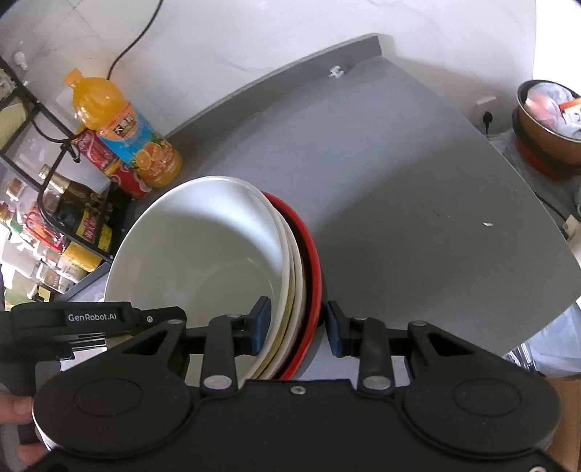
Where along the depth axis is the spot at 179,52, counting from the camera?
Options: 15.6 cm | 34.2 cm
34.2 cm
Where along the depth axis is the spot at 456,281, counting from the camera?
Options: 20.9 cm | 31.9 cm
20.9 cm
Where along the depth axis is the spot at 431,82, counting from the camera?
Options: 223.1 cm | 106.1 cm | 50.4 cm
50.4 cm
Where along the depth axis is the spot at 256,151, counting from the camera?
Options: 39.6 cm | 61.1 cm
39.6 cm
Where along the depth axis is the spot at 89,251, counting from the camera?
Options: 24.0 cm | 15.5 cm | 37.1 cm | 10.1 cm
37.1 cm
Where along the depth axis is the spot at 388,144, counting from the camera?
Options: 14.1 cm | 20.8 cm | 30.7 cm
30.7 cm
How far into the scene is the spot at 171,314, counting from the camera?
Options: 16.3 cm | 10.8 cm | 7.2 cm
16.3 cm
